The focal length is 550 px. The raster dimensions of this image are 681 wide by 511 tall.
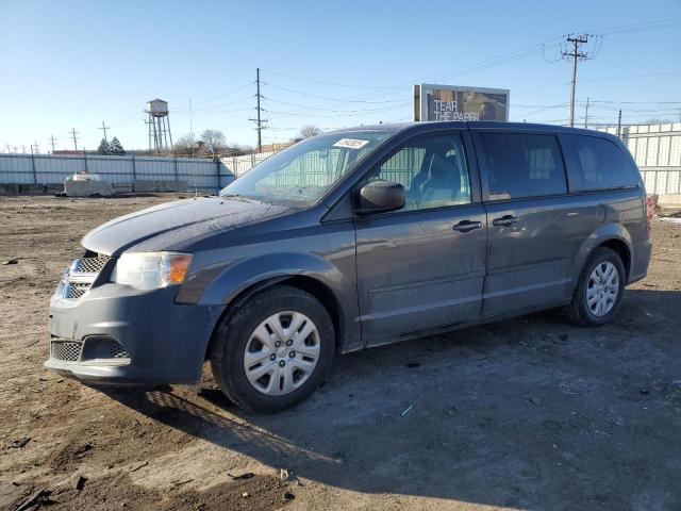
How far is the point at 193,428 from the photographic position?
3.34 metres

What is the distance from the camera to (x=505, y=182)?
4.57m

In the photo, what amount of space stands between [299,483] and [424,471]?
2.18 feet

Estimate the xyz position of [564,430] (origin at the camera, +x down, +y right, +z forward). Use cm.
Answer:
(107, 137, 334)

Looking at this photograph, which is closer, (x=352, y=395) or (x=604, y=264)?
(x=352, y=395)

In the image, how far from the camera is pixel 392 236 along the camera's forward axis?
3.86 m

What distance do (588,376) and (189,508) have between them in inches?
121

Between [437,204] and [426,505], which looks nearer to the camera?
[426,505]

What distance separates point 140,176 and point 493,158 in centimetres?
4872

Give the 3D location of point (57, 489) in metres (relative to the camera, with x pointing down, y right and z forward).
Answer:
(1.17, -1.41, 2.73)

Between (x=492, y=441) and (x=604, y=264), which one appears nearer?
(x=492, y=441)

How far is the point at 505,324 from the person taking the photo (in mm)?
5453

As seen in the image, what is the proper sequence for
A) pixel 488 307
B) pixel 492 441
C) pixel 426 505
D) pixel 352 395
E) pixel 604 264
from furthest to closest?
pixel 604 264 > pixel 488 307 > pixel 352 395 > pixel 492 441 > pixel 426 505

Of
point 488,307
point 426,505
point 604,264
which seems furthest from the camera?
point 604,264

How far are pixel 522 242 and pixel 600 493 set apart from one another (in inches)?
90.2

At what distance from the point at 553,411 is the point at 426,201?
1.71m

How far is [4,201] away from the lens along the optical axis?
27.7 meters

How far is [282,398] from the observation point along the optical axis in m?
3.51

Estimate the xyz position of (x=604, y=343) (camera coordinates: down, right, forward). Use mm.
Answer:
(798, 2403, 4961)

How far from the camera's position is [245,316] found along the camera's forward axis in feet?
10.9

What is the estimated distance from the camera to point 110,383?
316 centimetres

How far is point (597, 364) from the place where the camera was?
4434mm

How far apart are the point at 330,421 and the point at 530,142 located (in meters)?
3.08
